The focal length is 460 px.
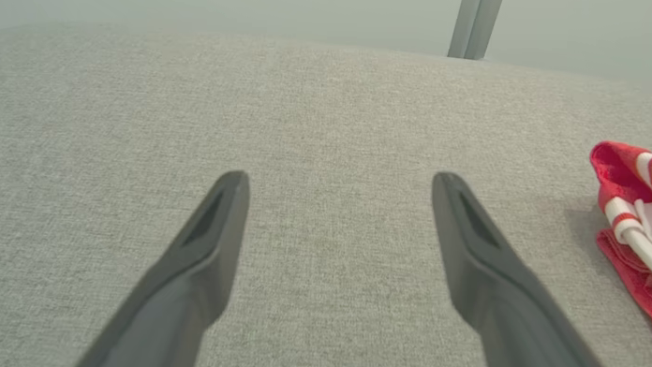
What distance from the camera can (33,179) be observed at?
24.9 centimetres

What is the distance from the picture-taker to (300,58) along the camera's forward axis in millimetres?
395

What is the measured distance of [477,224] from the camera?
94mm

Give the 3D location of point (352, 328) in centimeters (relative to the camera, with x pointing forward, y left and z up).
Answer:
(20.1, -1.2, -6.3)

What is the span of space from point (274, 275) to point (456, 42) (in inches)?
24.74

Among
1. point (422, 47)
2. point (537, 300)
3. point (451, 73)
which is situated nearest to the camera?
point (537, 300)

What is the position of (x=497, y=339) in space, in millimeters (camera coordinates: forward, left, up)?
(76, -29, -26)

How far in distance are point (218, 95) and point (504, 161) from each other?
0.204 m

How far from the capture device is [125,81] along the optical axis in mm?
334

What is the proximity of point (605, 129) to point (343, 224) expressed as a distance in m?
0.241

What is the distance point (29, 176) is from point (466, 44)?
65.9cm

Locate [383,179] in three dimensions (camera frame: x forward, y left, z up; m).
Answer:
(0.275, -0.035, 0.002)

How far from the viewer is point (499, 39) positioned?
28.77 inches

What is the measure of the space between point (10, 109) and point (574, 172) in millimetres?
376

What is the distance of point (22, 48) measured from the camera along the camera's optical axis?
36.6 cm

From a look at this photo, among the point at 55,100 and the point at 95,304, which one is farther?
the point at 55,100

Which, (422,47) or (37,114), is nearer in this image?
(37,114)

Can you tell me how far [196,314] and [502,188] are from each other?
239mm

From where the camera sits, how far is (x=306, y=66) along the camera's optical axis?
1.258ft

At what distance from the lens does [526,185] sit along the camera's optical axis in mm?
284

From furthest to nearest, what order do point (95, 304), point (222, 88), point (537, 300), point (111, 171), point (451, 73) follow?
point (451, 73)
point (222, 88)
point (111, 171)
point (95, 304)
point (537, 300)

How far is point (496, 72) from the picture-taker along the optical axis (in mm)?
422

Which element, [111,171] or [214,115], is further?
[214,115]
